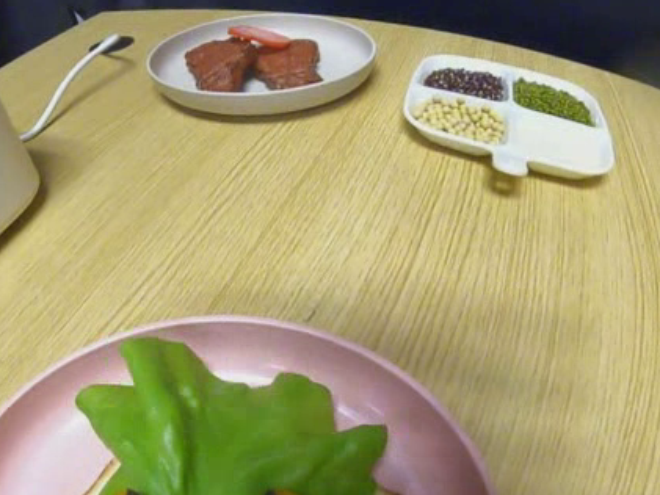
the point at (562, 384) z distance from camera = 213 mm
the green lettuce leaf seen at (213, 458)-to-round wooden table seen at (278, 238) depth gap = 150 mm
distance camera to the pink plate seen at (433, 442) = 168 mm
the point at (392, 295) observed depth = 254 mm
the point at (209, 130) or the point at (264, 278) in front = the point at (264, 278)
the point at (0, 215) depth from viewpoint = 268 mm
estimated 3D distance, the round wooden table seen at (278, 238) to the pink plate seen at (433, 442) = 158 mm
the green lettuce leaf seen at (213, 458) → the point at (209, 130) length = 298 mm
